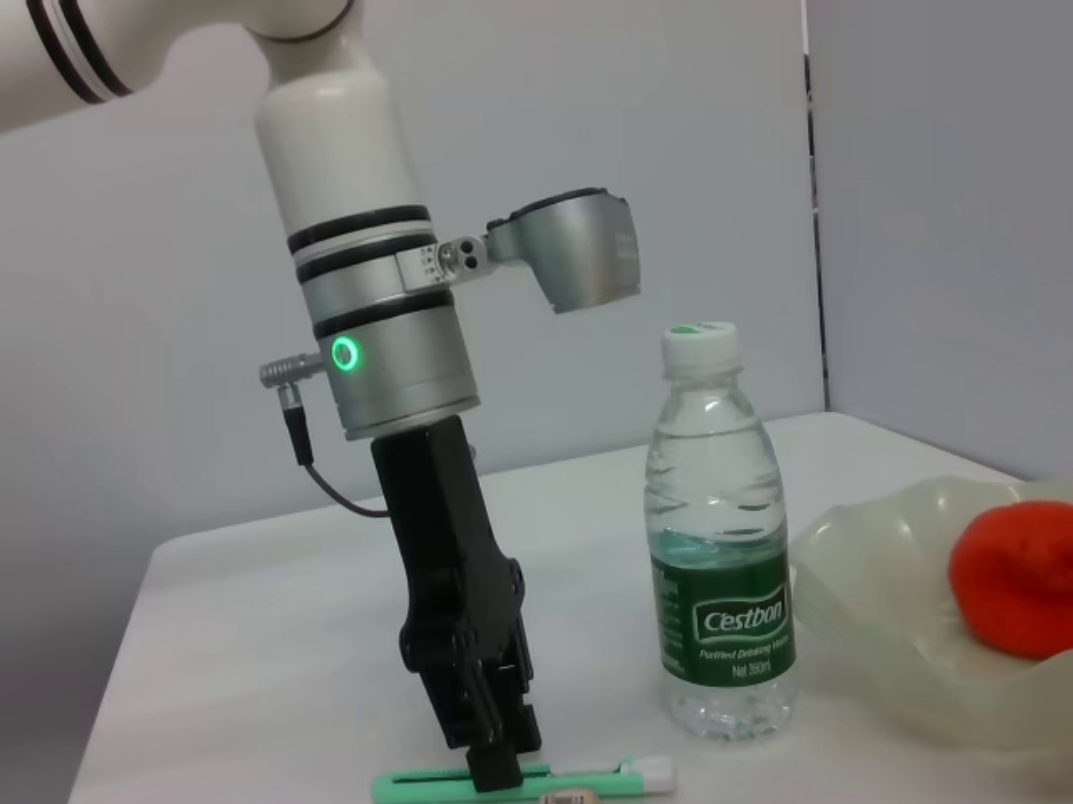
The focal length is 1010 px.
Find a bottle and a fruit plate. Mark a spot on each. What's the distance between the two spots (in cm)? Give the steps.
Bottle: at (713, 493), depth ≈ 41.9 cm
Fruit plate: at (874, 595), depth ≈ 51.9 cm
Gap across the image ≈ 11.5 cm
Depth gap = 51.9 - 41.9 = 10.0 cm
Distance = √(gap across the image² + depth gap²) = √(11.5² + 10.0²) = 15.2 cm
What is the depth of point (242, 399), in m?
0.832
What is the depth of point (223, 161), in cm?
79.0
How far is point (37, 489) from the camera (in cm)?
80.7
